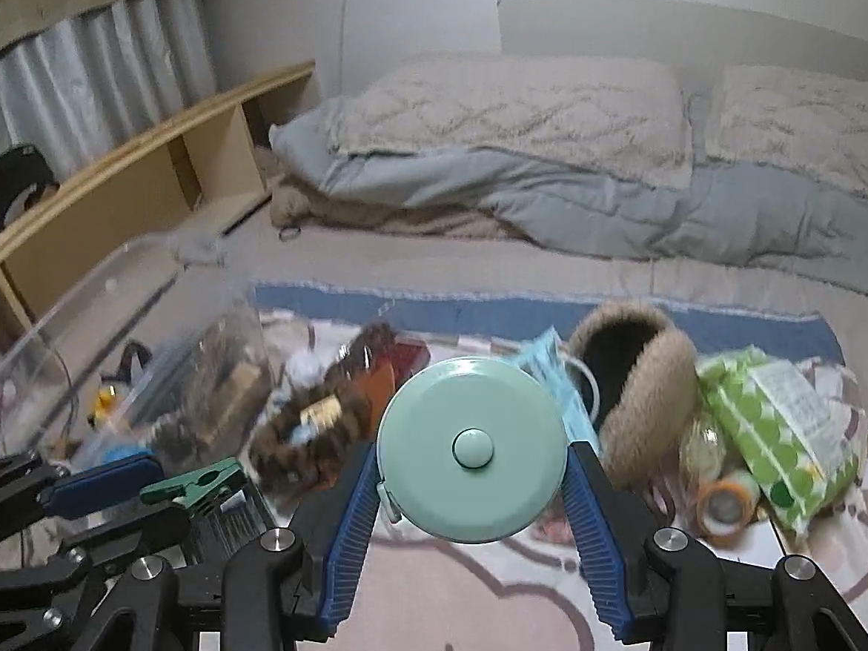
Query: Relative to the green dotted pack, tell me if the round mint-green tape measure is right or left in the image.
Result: Left.
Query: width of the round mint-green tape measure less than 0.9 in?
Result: Nope.
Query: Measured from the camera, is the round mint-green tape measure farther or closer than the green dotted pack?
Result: Closer.
